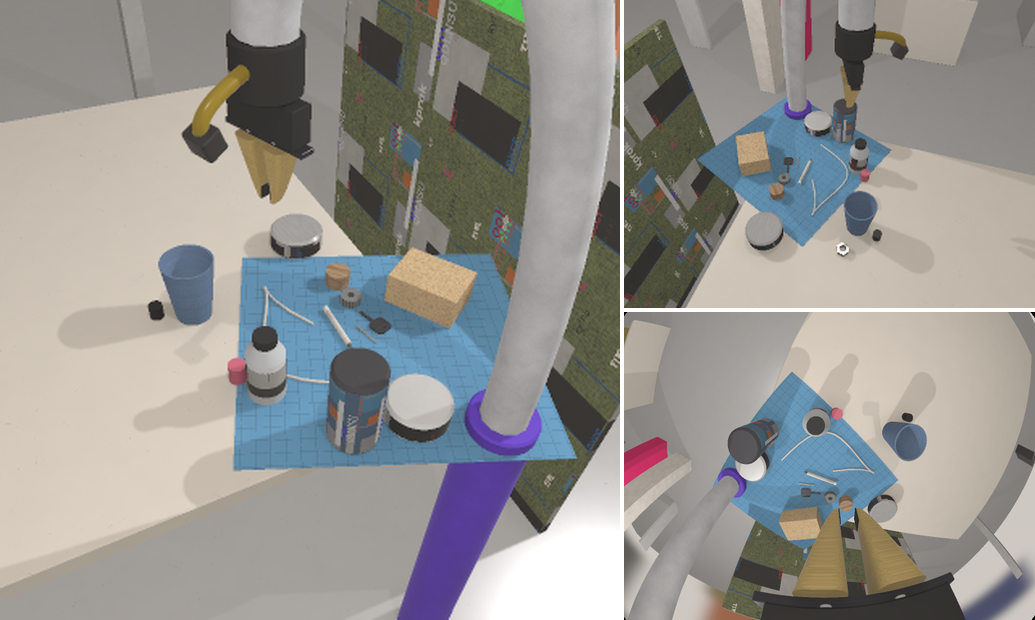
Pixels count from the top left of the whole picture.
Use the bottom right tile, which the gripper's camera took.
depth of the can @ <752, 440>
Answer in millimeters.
Roughly 231 millimeters.

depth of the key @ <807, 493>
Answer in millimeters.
Roughly 414 millimeters.

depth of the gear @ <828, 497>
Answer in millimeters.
Roughly 411 millimeters.

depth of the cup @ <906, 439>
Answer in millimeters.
Roughly 333 millimeters.

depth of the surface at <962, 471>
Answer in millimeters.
Roughly 419 millimeters.

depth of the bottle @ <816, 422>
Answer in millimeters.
Roughly 245 millimeters.

